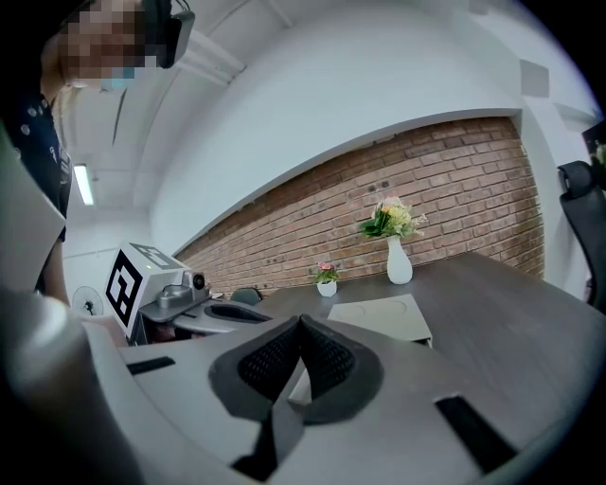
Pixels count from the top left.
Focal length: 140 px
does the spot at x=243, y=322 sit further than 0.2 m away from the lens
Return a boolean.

False

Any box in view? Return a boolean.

True

